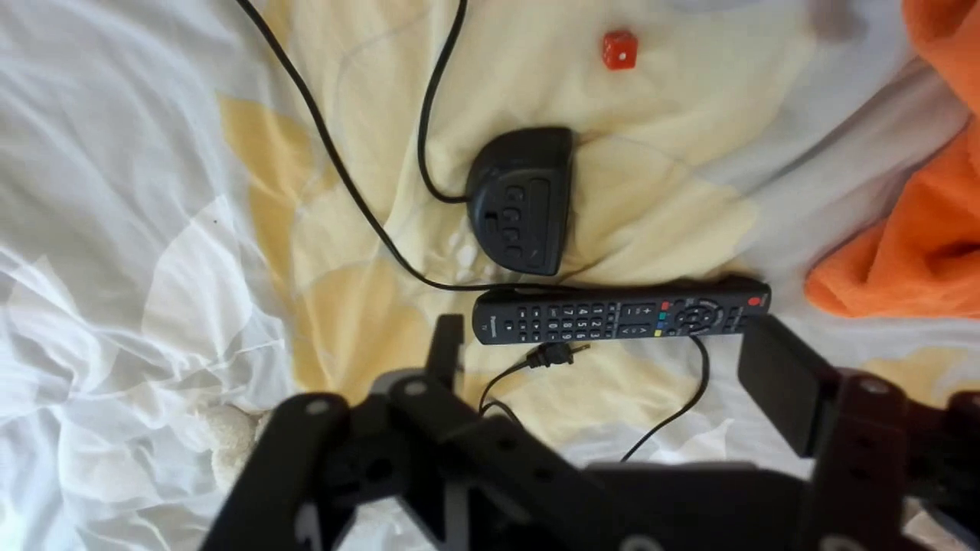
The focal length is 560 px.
> Compute the norm of the vector from the red die at (620, 50) to the power plug at (552, 354). In cm, please. Tell me briefly.
Somewhere around 23.6 centimeters.
> is the alarm clock over 3 centimeters wide
(yes/no)
yes
> Of the black remote and the alarm clock, which has the smaller depth? Answer in a sentence.
It's the alarm clock.
